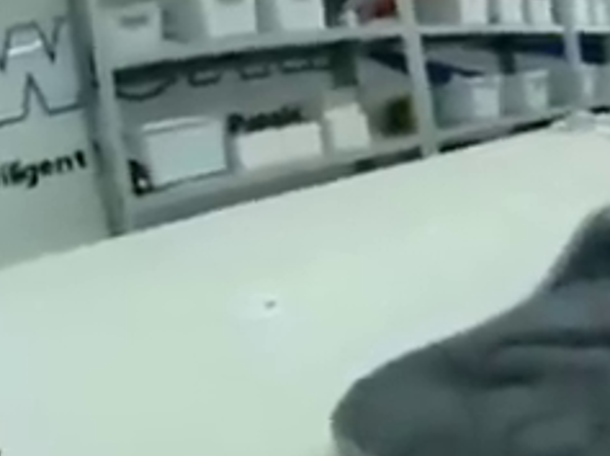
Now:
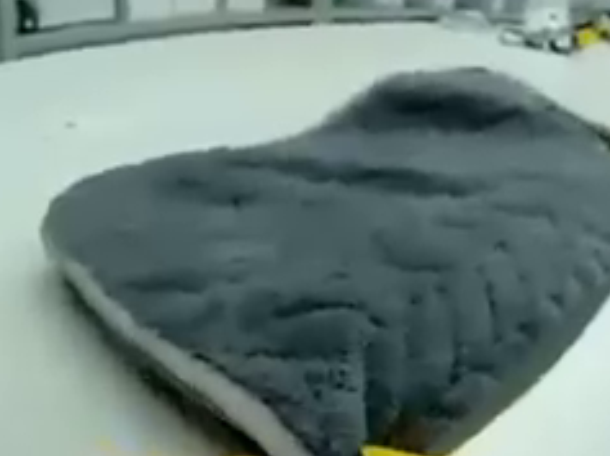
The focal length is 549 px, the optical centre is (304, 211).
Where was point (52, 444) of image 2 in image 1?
out of view
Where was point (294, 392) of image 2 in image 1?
out of view
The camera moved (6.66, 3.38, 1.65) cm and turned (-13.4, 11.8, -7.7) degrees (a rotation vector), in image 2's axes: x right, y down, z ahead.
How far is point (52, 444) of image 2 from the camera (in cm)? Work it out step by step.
In image 1: out of view, so can't triangulate
Depth by eye ≈ 13.2 cm
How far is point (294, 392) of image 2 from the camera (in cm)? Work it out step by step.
In image 1: out of view, so can't triangulate
Depth by eye ≈ 12.3 cm
